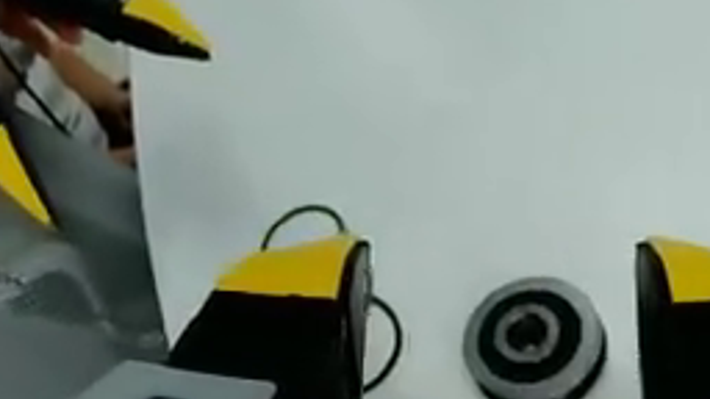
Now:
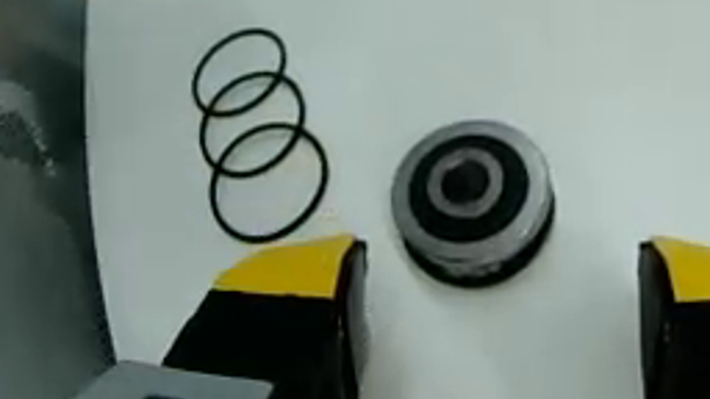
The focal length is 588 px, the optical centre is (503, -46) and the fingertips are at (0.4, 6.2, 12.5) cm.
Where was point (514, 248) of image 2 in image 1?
[574, 381]
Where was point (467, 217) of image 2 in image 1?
[531, 361]
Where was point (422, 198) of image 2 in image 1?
[490, 348]
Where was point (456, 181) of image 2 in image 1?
[518, 332]
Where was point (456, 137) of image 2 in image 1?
[515, 293]
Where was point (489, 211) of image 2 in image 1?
[550, 355]
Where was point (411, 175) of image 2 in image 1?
[479, 331]
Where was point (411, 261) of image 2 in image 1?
out of view
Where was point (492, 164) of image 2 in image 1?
[548, 315]
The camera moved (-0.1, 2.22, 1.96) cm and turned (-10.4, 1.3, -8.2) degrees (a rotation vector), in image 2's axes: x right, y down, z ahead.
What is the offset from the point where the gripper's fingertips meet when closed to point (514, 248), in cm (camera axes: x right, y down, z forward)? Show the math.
Match in image 1: (574, 381)
Lens distortion: too large to triangulate
Depth by eye ≈ 12.6 cm
Right of the camera ≈ 0.3 cm
Down from the camera ≈ 6.9 cm
Offset = (right, down, depth) − fingertips = (0.3, 6.9, 12.6) − (0.4, 6.2, 12.5) = (-0.1, 0.7, 0.1) cm
Between the fingers? yes
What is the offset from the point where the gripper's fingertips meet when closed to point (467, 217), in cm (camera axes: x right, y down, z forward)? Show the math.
Match in image 1: (531, 361)
Lens distortion: too large to triangulate
Depth by eye ≈ 13.1 cm
Right of the camera ≈ -0.9 cm
Down from the camera ≈ 6.3 cm
Offset = (right, down, depth) − fingertips = (-0.9, 6.3, 13.1) − (0.4, 6.2, 12.5) = (-1.3, 0.1, 0.6) cm
Between the fingers? maybe
